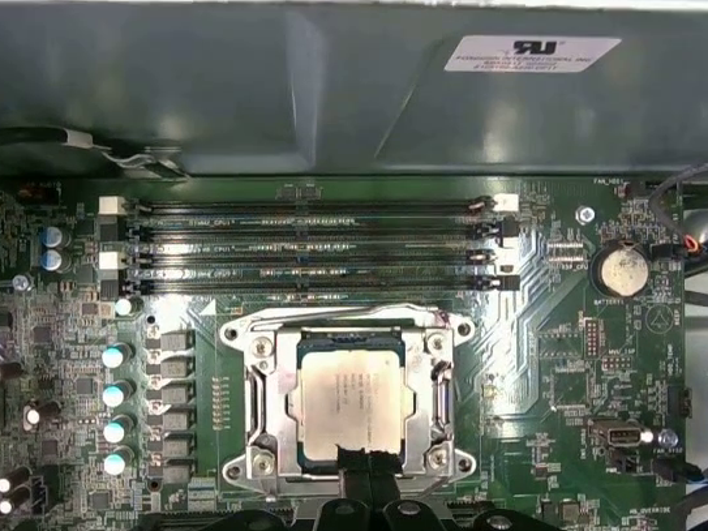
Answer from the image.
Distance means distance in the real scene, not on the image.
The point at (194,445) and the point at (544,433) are 14.5 cm apart.
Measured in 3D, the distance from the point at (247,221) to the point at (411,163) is 6.9 cm.
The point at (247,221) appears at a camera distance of 20.7 cm.
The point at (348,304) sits 21.0 cm from the camera.
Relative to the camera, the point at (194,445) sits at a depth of 20.5 cm.
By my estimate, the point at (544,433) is 21.8 cm from the camera.
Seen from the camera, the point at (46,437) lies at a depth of 20.0 cm.
